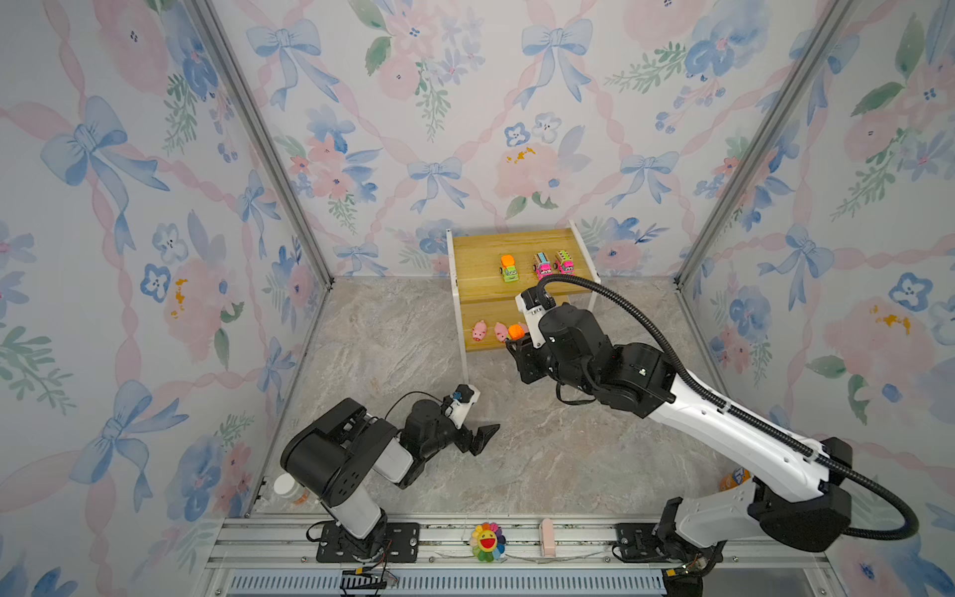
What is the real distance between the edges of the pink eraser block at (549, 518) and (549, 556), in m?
0.067
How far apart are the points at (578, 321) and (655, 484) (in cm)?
58.5
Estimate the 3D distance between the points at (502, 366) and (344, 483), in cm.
61.0
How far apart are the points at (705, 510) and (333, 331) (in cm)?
98.0
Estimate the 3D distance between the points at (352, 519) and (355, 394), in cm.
42.1
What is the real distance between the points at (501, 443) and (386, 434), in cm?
43.8
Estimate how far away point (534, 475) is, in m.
0.844
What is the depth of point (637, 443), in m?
0.893
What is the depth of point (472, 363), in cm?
102.9
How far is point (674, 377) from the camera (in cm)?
44.8
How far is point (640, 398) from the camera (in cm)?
44.4
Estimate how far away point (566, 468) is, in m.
0.854
